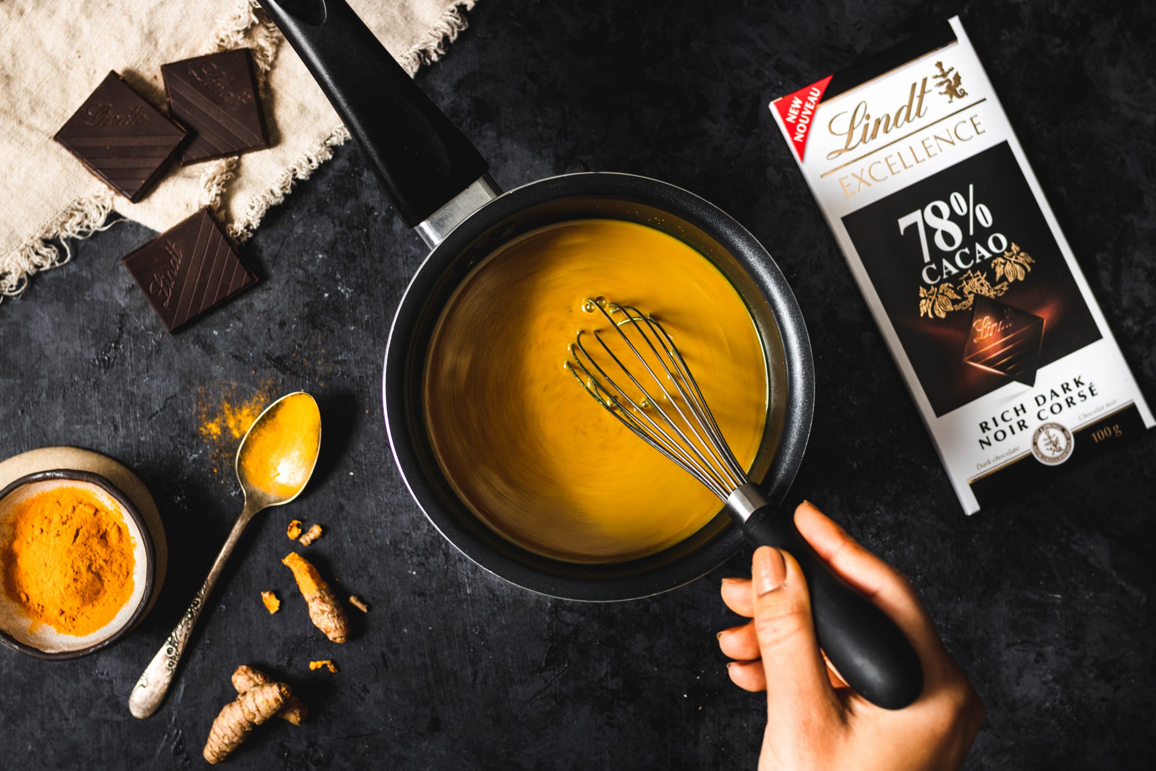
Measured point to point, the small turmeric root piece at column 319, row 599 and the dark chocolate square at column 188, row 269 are 5.6 in apart.
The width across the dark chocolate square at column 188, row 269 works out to 1.4 in.
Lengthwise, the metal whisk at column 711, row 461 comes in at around 7.2 in.
